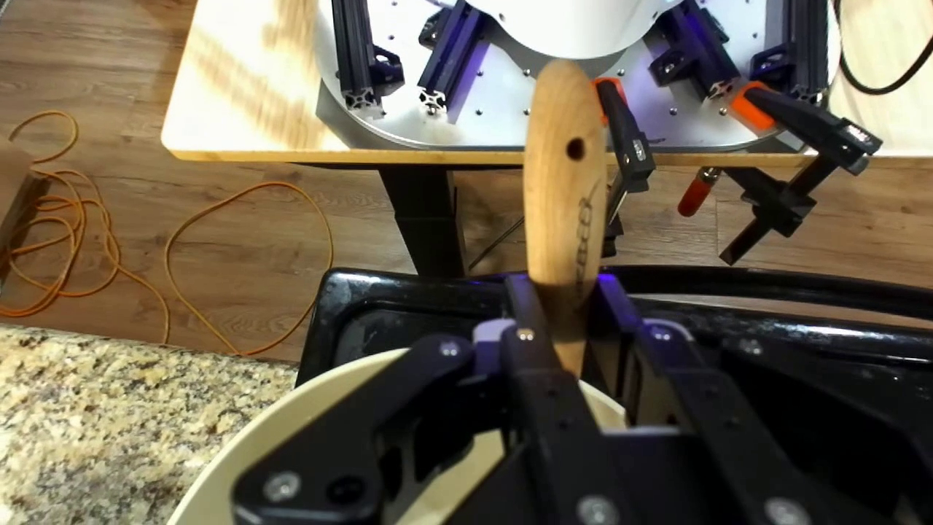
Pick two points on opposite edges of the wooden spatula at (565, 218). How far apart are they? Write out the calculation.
Physical size ≈ 2.3 cm
Edges: (525, 218), (603, 218)
Size in pixels = 603 - 525 = 78 px
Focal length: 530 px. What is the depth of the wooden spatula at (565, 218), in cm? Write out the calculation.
Depth = focal length × physical size / size in pixels = 530 × 2.3 / 78 = 15.6 cm
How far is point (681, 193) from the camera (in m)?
1.404
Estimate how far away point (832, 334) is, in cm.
35.3
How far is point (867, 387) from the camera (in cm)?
10.9
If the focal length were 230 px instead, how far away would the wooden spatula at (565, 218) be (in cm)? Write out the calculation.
Depth = focal length × physical size / size in pixels = 230 × 2.3 / 78 = 6.8 cm
